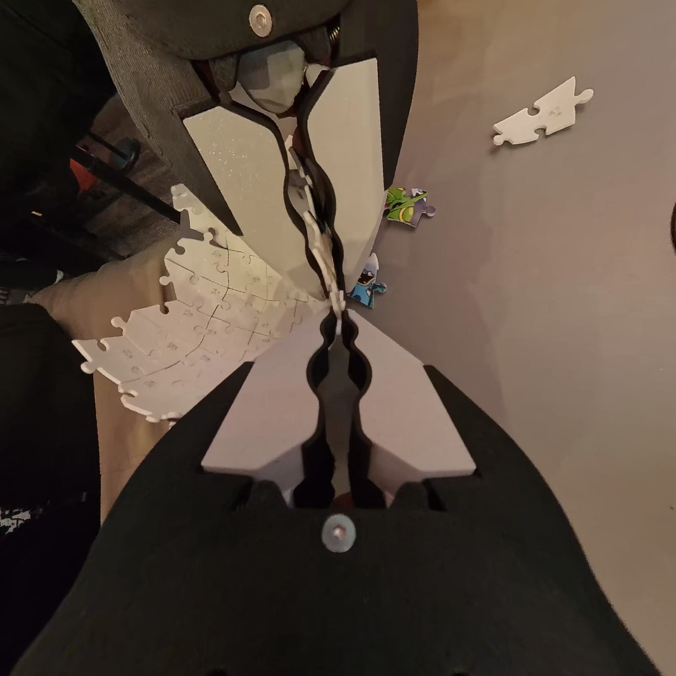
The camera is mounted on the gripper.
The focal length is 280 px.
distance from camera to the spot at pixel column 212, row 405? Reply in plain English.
In this image, the depth of the spot at pixel column 212, row 405 is roughly 79 millimeters.
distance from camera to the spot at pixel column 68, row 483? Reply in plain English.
In this image, the depth of the spot at pixel column 68, row 483 is roughly 219 millimeters.
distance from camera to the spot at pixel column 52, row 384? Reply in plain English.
In this image, the depth of the spot at pixel column 52, row 384 is roughly 239 millimeters.
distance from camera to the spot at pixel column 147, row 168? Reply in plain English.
In this image, the depth of the spot at pixel column 147, row 168 is roughly 1571 millimeters.
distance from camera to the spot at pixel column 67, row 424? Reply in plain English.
In this image, the depth of the spot at pixel column 67, row 424 is roughly 235 millimeters.
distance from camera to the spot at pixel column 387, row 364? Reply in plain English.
In this image, the depth of the spot at pixel column 387, row 364 is roughly 95 millimeters.
